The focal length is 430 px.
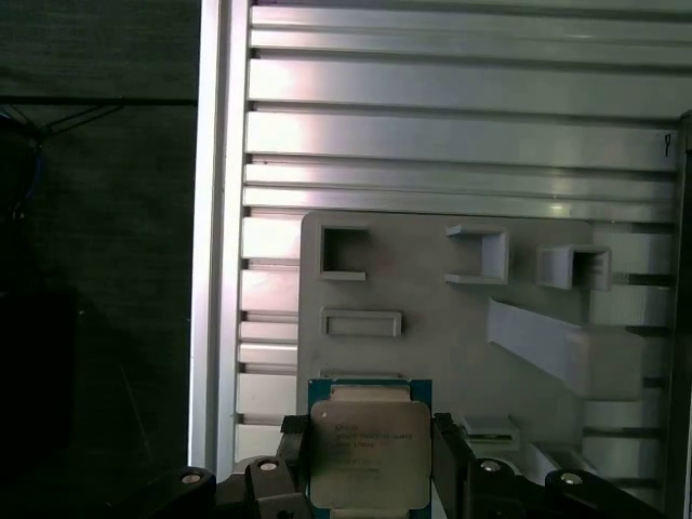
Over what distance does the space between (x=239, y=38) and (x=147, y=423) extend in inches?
45.17

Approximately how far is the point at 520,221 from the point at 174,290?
3.426 ft

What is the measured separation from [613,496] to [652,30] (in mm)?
363

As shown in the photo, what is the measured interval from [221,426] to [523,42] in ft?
1.23

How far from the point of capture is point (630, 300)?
0.33 metres

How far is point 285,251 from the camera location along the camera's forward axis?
0.33 meters

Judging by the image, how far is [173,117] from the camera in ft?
3.81

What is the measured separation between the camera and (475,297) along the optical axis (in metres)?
0.32

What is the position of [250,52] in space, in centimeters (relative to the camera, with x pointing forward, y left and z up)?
(32.5, 7.1, 16.1)

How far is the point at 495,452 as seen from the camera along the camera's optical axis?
1.049 ft

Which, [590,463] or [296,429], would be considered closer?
[296,429]

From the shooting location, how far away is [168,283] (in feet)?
3.84

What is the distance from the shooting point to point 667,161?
32.4 centimetres

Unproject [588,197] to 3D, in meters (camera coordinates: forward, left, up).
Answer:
(0.325, -0.187, 0.051)

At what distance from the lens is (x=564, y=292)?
1.052 feet

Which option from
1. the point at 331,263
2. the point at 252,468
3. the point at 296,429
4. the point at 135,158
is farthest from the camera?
the point at 135,158

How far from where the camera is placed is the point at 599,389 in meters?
0.18

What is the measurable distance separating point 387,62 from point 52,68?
125.1 centimetres

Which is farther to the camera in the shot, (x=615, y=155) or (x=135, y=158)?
(x=135, y=158)

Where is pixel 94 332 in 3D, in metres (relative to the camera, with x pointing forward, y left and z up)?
(1.173, 0.687, -0.189)

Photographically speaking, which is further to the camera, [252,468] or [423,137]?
[423,137]

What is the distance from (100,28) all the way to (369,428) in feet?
4.64

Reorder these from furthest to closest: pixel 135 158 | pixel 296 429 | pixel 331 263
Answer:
pixel 135 158, pixel 331 263, pixel 296 429
